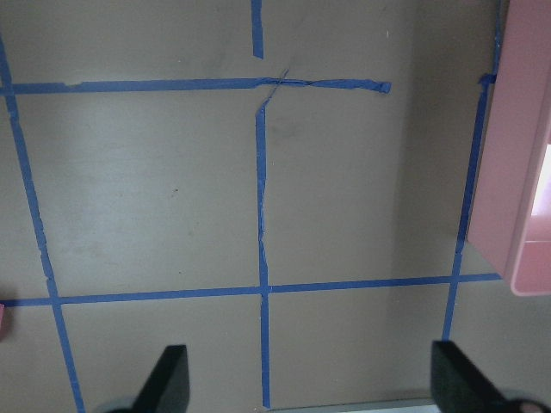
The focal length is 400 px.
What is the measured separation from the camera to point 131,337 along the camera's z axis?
0.490 meters

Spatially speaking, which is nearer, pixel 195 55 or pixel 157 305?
pixel 195 55

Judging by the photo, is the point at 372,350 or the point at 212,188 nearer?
the point at 212,188

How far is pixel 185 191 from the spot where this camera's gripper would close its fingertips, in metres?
0.306

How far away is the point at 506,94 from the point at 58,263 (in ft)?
1.687

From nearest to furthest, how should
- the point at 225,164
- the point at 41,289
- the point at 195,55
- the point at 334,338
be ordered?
the point at 195,55 → the point at 225,164 → the point at 41,289 → the point at 334,338

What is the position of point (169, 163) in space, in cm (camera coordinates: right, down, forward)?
(-11.5, -4.5, 42.5)

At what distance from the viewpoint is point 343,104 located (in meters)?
0.419

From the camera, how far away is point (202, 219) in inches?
17.63

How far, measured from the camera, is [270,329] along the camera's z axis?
50.1cm

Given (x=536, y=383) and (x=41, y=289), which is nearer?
(x=41, y=289)

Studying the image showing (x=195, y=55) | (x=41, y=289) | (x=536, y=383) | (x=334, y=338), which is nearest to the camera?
(x=195, y=55)

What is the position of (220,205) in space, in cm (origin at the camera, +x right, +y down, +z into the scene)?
(-6.3, -0.1, 44.4)

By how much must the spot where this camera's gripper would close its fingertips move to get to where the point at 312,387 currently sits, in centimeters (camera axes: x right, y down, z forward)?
(3.5, 18.5, 37.5)

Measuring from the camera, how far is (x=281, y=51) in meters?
0.397

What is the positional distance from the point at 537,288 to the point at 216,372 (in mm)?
381

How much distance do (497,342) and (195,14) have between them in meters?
0.543

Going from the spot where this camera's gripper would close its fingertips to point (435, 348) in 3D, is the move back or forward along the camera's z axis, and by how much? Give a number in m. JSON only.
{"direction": "back", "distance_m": 0.019}

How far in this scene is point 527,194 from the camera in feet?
1.205

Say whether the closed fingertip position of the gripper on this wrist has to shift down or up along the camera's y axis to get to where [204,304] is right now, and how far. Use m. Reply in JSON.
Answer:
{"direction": "down", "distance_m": 0.060}

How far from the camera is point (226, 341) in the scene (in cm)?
50.2

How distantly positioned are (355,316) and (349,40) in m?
0.322

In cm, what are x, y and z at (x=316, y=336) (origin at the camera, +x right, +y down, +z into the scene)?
(5.0, 16.6, 51.0)

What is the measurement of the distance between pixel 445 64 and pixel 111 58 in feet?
1.100

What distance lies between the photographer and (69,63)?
386 mm

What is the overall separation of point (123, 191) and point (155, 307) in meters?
0.147

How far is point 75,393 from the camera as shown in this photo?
0.511 m
